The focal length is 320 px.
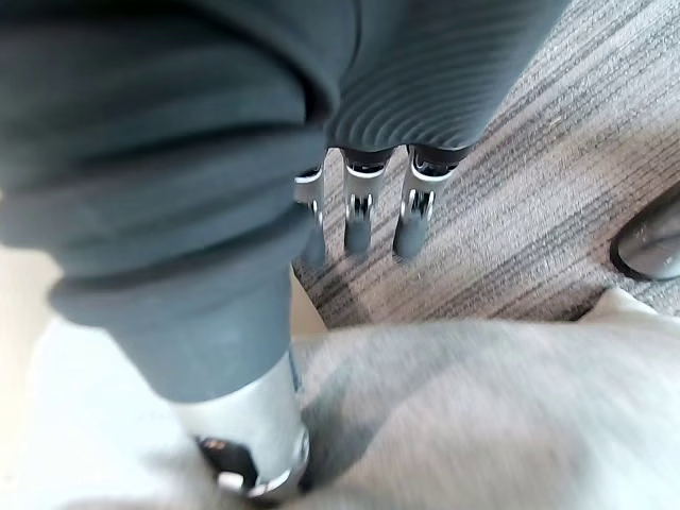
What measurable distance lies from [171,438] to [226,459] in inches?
0.52

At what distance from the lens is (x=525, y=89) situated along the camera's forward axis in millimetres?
357

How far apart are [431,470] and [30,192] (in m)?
0.078

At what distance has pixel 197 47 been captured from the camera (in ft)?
0.133

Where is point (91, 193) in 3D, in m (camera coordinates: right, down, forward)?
(-0.032, -0.010, 0.043)

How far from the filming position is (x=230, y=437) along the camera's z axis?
0.220 feet

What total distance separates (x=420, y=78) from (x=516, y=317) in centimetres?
32.3

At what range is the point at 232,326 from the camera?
2.30 inches

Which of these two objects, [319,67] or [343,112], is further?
[343,112]

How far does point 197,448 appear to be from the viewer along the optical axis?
0.069m

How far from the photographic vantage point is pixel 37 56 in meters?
0.035

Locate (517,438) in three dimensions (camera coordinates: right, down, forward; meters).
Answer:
(0.041, 0.038, 0.071)

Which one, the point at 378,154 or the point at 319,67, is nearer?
the point at 319,67

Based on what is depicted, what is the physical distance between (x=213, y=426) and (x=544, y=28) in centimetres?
10.4

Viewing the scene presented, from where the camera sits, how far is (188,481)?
0.067 m

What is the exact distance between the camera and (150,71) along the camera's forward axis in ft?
0.128

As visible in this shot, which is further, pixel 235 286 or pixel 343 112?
pixel 343 112

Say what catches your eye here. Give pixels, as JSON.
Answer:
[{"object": "cushion", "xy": [478, 414]}, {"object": "carpet", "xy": [553, 190]}]
